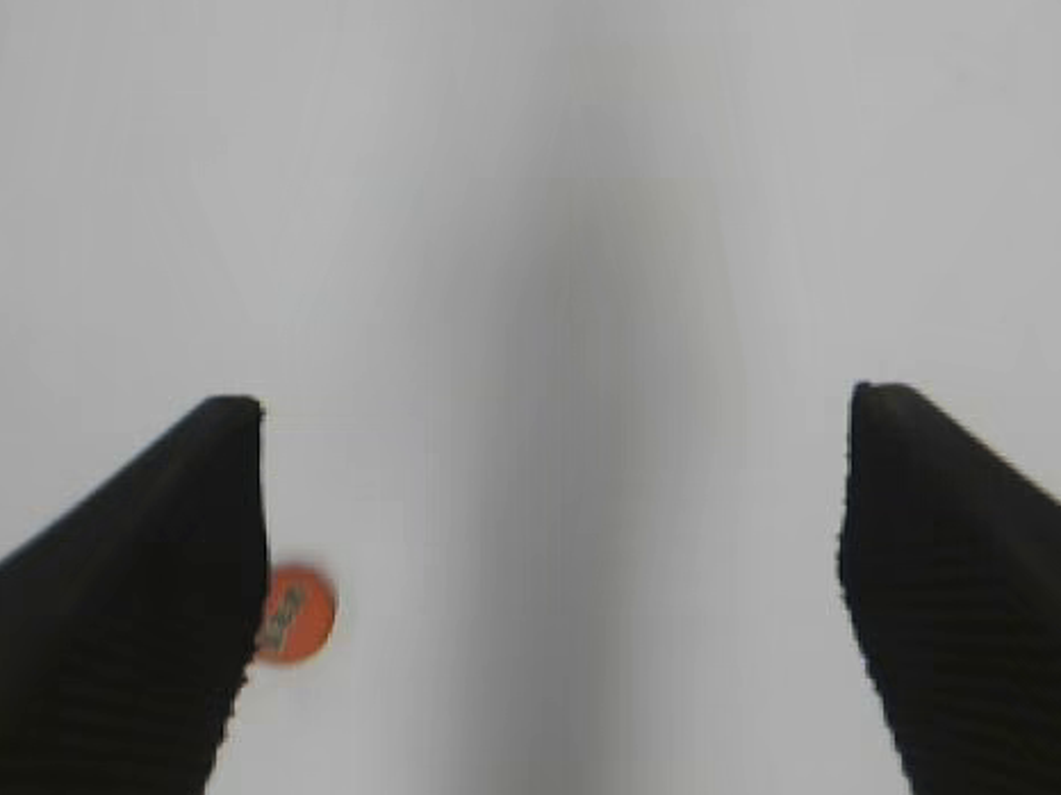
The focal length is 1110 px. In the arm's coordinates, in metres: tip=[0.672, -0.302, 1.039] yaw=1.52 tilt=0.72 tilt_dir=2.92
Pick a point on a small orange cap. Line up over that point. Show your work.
Small orange cap: pixel (299, 618)
Where the gripper would land: (431, 542)
Error right in the image ~ -0.041 m
Error up in the image ~ -0.023 m
Image right, in the arm's axes = (cos(yaw), sin(yaw)) = (cos(1.52), sin(1.52)) = (0.051, 0.999)
Image up, in the arm's axes = (-sin(yaw), cos(yaw)) = (-0.999, 0.051)
Move = error right * image right + error up * image up = -0.041 * (0.051, 0.999) + (-0.023) * (-0.999, 0.051) = (0.021, -0.042) m
Target = tip + move = (0.672, -0.302) + (0.021, -0.042) = (0.693, -0.344) m
Distance to move = sqrt(0.021**2 + (-0.042)**2) = 0.047 m
Lined up to begin with (within 0.02 m)? 0.047 >= 0.02, so no
